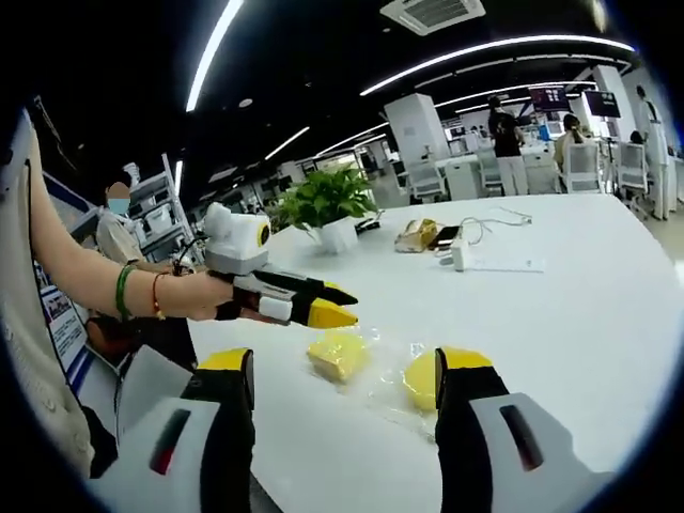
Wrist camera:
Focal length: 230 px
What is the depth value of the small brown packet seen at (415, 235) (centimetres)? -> about 63.9 centimetres
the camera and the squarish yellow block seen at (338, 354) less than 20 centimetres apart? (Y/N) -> N
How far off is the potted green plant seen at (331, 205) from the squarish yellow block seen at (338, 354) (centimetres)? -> about 57.0 centimetres
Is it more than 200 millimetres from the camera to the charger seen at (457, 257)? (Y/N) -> Y
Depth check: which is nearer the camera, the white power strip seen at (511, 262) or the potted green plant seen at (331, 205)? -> the white power strip
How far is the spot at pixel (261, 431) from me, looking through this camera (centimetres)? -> about 25.4 centimetres
